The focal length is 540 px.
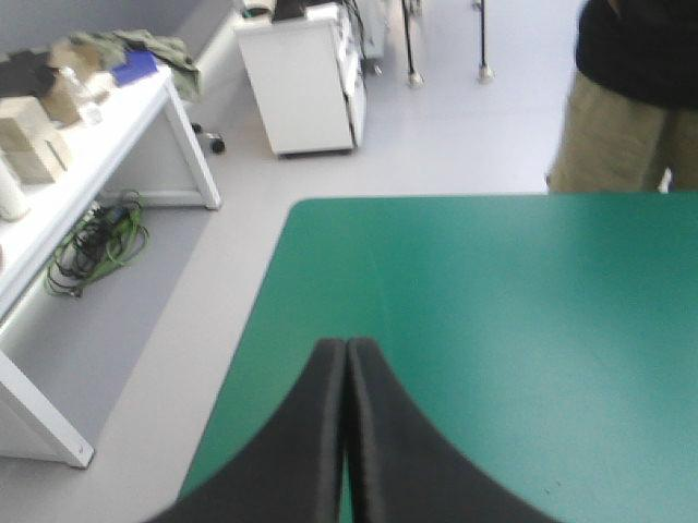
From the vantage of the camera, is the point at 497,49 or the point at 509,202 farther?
the point at 497,49

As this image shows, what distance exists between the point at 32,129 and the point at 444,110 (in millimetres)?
1656

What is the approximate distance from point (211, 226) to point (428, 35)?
1689mm

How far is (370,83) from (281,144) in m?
0.661

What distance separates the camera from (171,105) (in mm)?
1904

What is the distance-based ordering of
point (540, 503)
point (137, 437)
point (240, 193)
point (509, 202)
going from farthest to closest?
point (240, 193), point (137, 437), point (509, 202), point (540, 503)

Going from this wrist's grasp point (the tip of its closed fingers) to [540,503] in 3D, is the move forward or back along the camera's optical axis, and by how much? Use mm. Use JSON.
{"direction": "forward", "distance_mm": 354}

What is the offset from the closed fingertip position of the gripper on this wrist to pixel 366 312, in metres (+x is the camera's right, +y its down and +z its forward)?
(0.026, 0.066, 0.553)

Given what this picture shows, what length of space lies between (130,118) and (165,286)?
1.976 feet

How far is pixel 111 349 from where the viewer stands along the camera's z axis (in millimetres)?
1733

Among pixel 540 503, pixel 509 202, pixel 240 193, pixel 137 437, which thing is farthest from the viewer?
pixel 240 193

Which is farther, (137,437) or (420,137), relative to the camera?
(420,137)

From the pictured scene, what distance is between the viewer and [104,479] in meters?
1.397

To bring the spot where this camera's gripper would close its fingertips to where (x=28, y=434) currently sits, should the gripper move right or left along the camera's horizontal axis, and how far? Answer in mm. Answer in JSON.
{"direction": "left", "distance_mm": 776}

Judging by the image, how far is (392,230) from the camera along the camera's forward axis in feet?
2.550

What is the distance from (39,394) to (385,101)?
1872 millimetres

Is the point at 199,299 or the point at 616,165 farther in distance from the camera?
the point at 199,299

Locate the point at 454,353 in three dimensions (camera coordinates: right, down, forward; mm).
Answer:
(123, 134, 606)

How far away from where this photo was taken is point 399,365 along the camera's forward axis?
60.7 cm

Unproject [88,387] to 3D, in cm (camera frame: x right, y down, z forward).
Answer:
(-76.8, 46.0, 163.5)

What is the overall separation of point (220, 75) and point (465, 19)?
1.420 m

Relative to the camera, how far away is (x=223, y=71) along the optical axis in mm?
3139

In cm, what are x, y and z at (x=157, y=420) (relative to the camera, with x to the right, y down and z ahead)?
(-51.8, 51.5, 150.5)

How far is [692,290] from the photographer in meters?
0.613

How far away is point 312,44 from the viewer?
2.043 metres

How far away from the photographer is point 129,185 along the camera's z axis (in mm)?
2229

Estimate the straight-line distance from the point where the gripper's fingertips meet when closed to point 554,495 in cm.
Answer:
44.6
